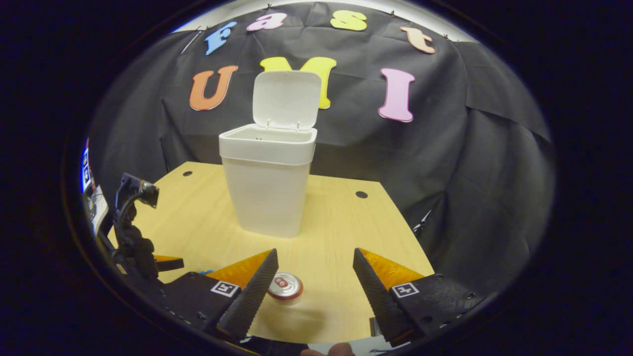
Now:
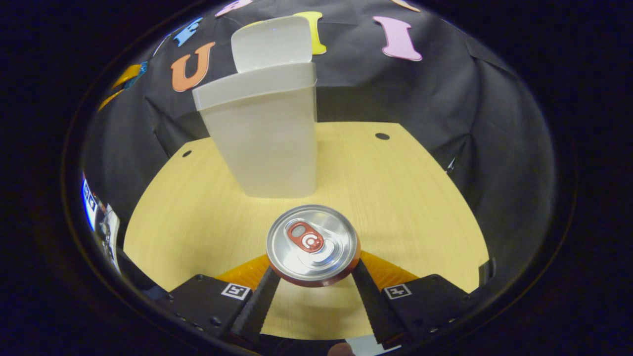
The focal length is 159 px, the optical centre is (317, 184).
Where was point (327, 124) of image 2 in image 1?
[317, 177]
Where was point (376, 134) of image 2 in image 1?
[356, 192]
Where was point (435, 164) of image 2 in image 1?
[404, 224]
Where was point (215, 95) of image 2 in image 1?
[236, 151]
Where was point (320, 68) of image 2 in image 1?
[320, 126]
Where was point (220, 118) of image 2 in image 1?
[236, 170]
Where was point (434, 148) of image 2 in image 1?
[408, 205]
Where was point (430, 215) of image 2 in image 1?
hidden
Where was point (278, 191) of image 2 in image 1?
[267, 231]
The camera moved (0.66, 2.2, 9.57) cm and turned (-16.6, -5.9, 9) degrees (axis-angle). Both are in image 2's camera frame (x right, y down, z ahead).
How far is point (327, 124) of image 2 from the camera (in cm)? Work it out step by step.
In image 1: (317, 177)
Lens distortion: too large to triangulate
Estimated depth ≈ 60.0 cm
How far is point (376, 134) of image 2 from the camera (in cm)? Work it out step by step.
In image 1: (356, 192)
Lens distortion: too large to triangulate
Estimated depth ≈ 52.6 cm
